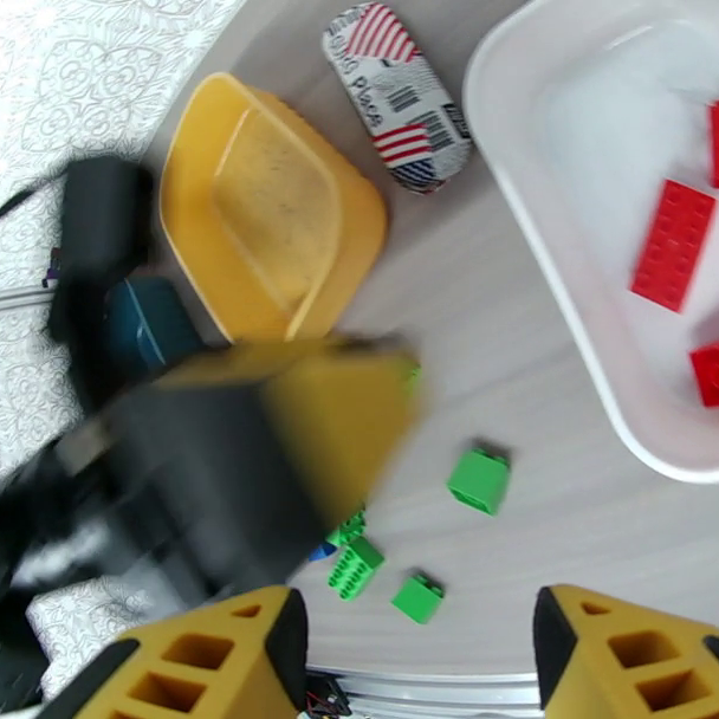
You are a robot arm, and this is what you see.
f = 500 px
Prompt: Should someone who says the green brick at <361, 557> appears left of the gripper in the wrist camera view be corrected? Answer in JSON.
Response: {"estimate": "no"}

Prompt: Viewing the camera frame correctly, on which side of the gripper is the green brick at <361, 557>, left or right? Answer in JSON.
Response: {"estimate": "left"}

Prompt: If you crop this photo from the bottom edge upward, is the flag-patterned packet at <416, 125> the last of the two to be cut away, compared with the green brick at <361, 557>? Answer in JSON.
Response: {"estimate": "yes"}

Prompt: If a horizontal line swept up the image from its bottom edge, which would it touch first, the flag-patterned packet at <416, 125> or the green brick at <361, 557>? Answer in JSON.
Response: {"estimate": "the green brick"}

